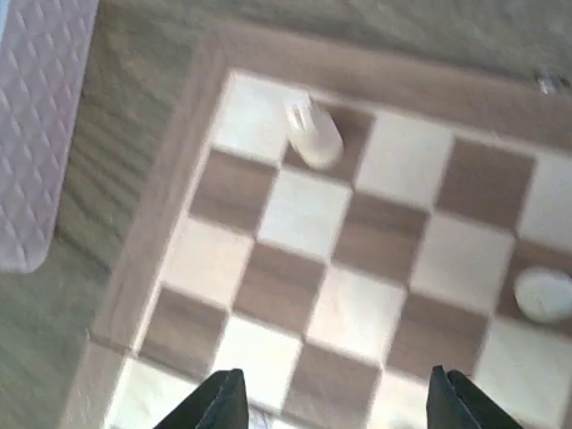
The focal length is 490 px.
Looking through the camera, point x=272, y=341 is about 18.4 cm away.
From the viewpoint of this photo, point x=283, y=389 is 18.0 cm away.
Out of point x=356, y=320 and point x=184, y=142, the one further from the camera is point x=184, y=142.
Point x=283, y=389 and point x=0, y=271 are 16.1 cm apart.
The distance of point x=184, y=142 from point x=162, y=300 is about 6.4 cm.
